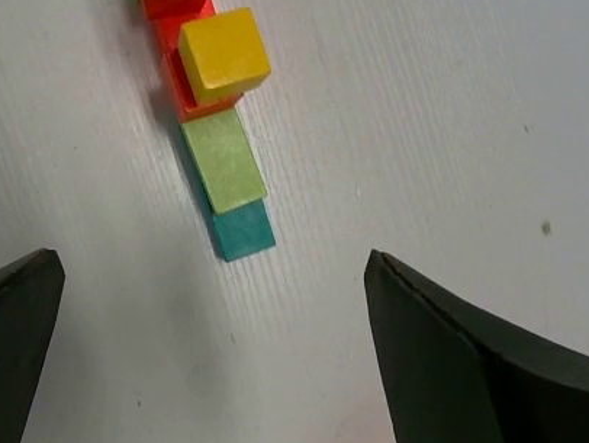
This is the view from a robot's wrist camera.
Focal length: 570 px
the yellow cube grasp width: 3 centimeters.
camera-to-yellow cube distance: 19 centimeters.
